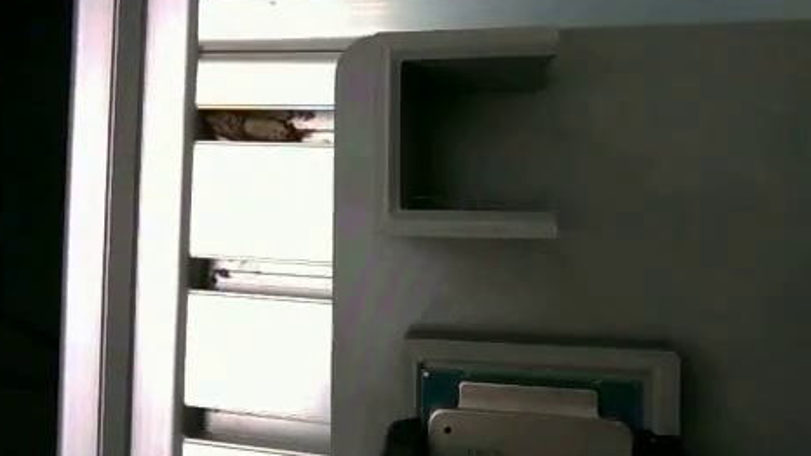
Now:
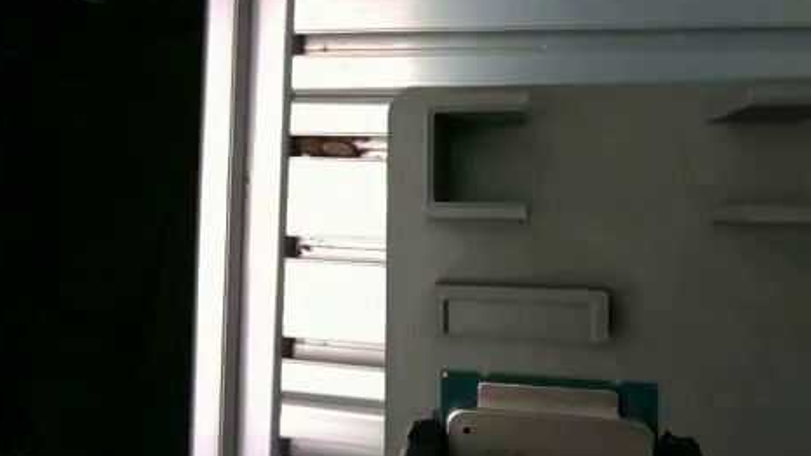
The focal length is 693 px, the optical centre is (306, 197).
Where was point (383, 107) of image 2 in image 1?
[330, 65]
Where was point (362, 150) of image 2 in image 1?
[303, 132]
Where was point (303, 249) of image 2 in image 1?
[219, 276]
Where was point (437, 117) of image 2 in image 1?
[407, 68]
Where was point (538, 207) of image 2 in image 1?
[567, 218]
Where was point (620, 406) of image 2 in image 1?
on the gripper
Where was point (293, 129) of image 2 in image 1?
[200, 100]
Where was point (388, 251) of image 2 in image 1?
[336, 280]
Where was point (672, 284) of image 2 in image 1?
[778, 338]
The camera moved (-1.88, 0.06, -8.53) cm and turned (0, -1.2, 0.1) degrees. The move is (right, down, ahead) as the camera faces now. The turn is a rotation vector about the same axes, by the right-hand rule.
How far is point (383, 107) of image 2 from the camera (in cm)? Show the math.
In image 1: (330, 65)
Lens distortion: small
With the camera's turn undone = (330, 65) rotated by (0, 1.2, -0.1) degrees = (344, 65)
Shift in y = 65 − 107 = -42 px
Pixels from centre = 65 − 197 = -132 px
Depth = (focal length × move down − pixels from centre × move ahead) / shift = (693 × 0.06 − (-132) × (-8.53)) / (-42) = (41.58 − 1125.96) / (-42) = -1084.38 / (-42) = 25.8 cm
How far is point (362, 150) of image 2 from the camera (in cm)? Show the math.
In image 1: (303, 132)
Lens distortion: small
With the camera's turn undone = (303, 132) rotated by (0, 1.2, -0.1) degrees = (317, 132)
Shift in x = 317 − 362 = -45 px
Pixels from centre = 317 − 306 = 11 px
Depth = (focal length × move right − pixels from centre × move ahead) / shift = (693 × (-1.88) − 11 × (-8.53)) / (-45) = (-1302.84 − (-93.83)) / (-45) = -1209.01 / (-45) = 26.9 cm
